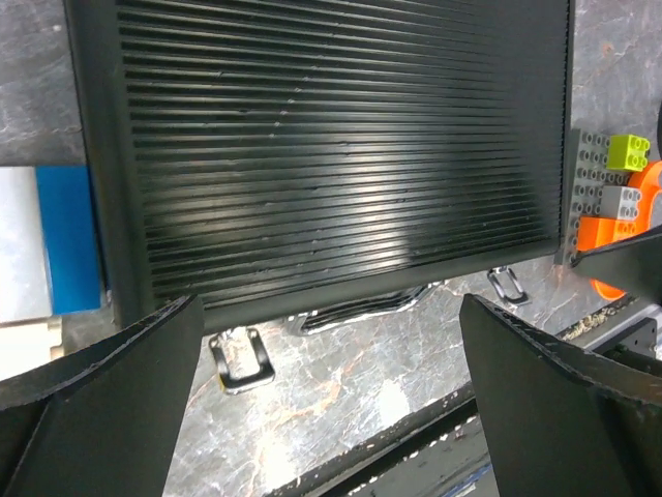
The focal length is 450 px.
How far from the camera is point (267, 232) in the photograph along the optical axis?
0.668ft

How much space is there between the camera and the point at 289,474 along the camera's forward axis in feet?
1.005

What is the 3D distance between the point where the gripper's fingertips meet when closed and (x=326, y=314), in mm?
153

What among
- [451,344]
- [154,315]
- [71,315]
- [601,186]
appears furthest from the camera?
[601,186]

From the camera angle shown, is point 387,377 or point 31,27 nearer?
point 31,27

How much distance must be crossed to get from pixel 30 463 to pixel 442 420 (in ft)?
1.210

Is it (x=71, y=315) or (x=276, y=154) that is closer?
(x=276, y=154)

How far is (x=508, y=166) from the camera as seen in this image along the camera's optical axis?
0.280 meters

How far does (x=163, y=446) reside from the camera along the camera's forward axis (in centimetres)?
11.4

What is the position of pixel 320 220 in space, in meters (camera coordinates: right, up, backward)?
(-0.005, 0.014, -0.217)

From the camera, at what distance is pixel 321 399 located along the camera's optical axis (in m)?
0.311

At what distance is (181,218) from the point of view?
184mm

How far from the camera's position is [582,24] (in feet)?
1.307

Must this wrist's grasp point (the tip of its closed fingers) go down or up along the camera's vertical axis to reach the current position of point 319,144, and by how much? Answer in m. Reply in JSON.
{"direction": "up", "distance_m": 0.068}

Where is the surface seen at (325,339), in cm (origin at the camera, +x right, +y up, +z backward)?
(-0.4, -6.2, -30.6)

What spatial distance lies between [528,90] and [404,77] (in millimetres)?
99

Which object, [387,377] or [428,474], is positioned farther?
[428,474]

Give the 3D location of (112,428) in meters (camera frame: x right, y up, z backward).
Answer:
(-0.043, -0.035, -0.088)

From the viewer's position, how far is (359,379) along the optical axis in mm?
326

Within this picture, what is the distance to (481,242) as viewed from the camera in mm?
276

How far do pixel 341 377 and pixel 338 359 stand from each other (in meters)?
0.014

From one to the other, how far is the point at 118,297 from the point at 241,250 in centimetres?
5.3

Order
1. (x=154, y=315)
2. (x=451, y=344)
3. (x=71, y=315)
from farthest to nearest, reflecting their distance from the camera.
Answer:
(x=451, y=344) → (x=71, y=315) → (x=154, y=315)

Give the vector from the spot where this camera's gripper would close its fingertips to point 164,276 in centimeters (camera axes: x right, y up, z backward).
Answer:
(-6.8, 0.7, -3.4)

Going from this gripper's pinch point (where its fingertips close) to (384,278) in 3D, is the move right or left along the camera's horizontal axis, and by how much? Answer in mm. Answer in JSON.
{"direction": "right", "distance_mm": 29}

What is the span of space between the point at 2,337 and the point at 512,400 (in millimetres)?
197

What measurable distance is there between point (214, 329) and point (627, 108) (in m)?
0.475
